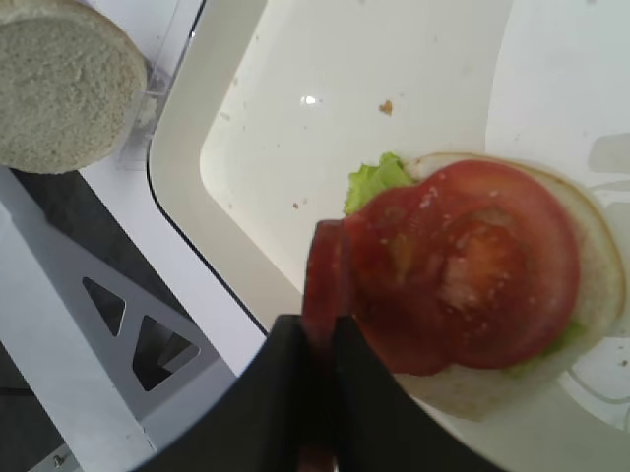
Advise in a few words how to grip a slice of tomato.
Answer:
Gently, by its edges, without squashing it.
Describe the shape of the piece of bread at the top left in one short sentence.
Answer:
It is round and flat, like a disc.
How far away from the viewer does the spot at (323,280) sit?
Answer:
0.109 metres
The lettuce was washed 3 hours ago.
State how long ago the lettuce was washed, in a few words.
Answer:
3 hours ago
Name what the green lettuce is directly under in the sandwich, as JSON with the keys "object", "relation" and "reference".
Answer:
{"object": "lettuce", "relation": "under", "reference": "tomato slices"}
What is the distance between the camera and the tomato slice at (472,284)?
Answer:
0.145 metres
